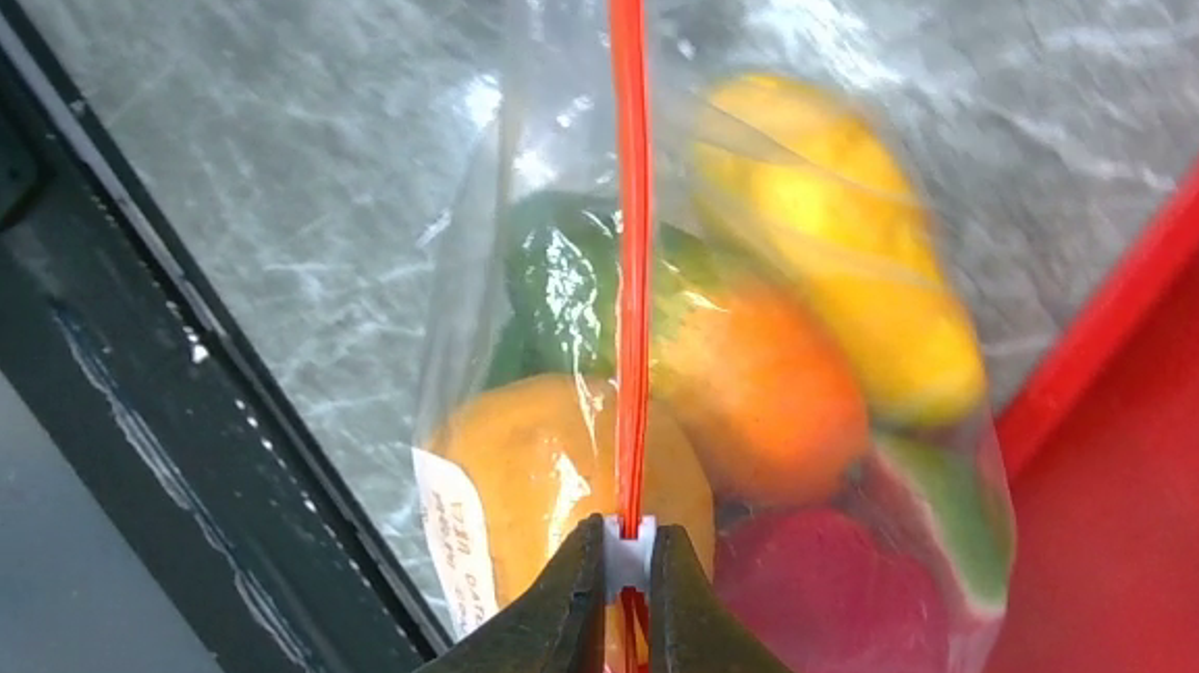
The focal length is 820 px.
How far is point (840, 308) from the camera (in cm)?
21.4
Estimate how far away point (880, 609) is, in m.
0.18
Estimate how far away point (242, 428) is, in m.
0.42
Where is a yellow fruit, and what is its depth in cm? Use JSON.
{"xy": [798, 177], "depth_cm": 21.9}
